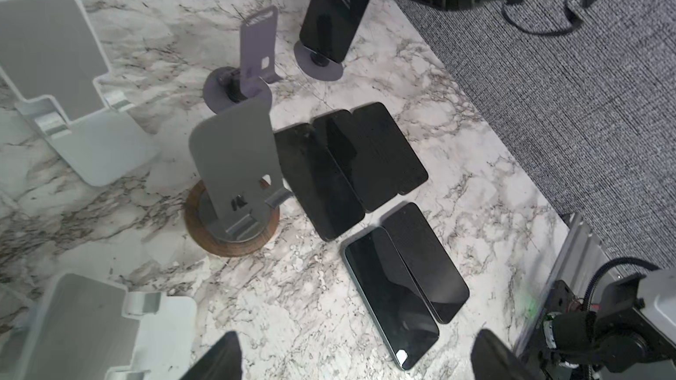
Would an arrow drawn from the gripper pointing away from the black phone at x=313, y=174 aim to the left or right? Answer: Right
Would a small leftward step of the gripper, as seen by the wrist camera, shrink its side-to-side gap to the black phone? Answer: Yes
